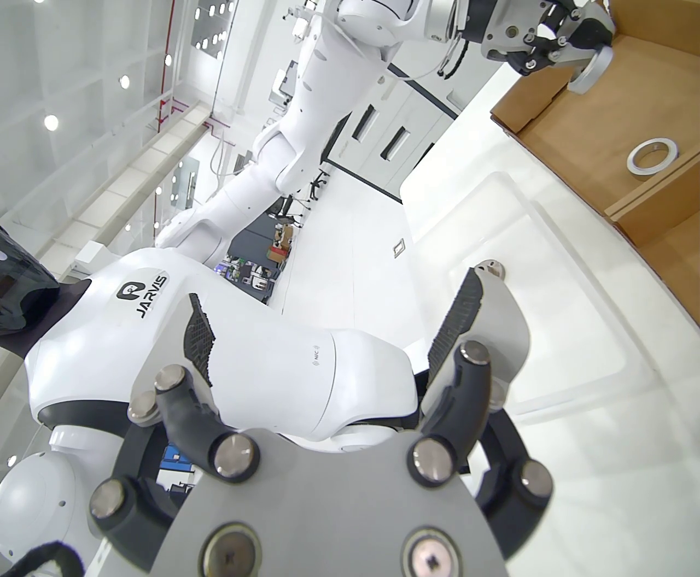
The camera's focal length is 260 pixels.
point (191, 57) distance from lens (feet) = 16.1
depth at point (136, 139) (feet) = 16.0
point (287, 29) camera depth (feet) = 14.0
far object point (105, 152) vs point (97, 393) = point (105, 152)
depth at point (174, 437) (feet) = 0.2
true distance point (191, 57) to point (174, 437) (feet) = 23.3
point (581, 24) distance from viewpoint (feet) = 0.7
